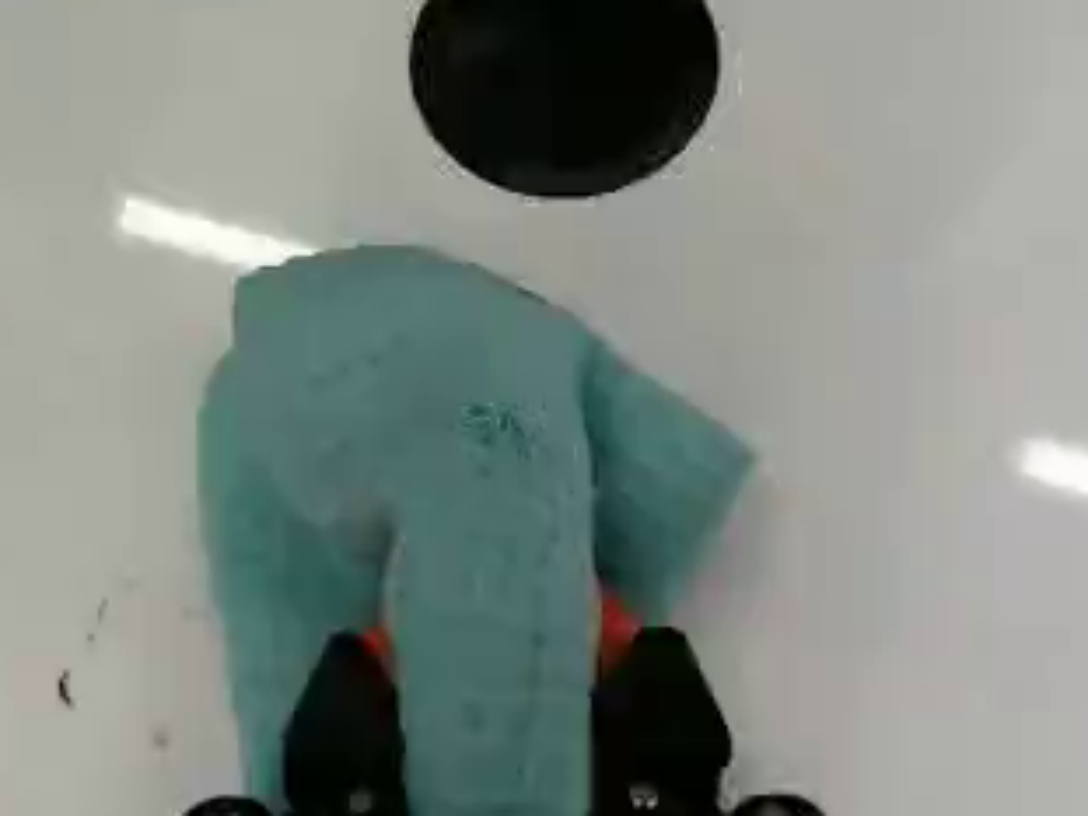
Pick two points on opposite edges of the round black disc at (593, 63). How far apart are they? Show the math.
Real span: about 8.9 cm
Opposite edges: (411, 63), (718, 63)
Apparent span = 718 - 411 = 307 px
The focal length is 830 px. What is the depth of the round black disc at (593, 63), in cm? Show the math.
Distance = focal length * real span / apparent span = 830 * 8.9 / 307 = 24.1 cm
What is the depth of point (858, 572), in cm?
20.9
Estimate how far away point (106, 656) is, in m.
0.21
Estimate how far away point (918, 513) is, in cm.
21.1
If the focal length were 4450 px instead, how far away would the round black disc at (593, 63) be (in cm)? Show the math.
Distance = focal length * real span / apparent span = 4450 * 8.9 / 307 = 129.0 cm
